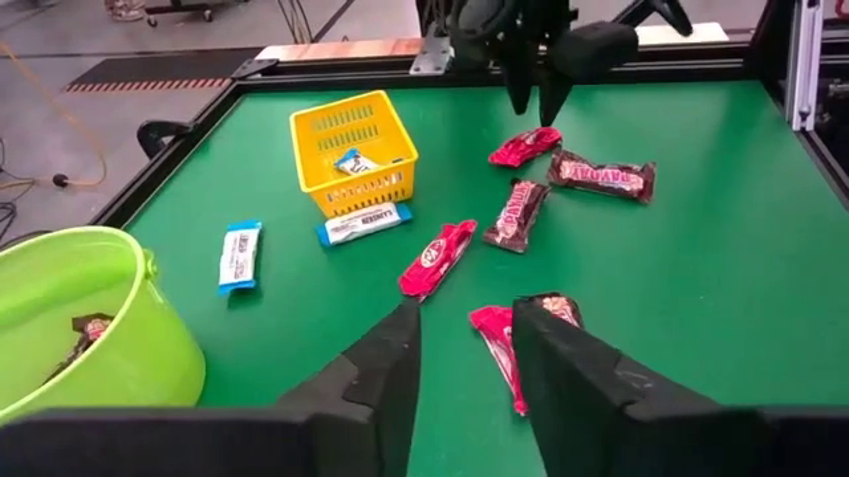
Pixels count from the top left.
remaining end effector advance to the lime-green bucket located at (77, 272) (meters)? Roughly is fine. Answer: 0.19 meters
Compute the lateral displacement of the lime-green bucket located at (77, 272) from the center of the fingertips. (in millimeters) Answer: left by 272 millimeters
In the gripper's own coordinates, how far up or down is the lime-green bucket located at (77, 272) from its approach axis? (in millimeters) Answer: down by 73 millimeters
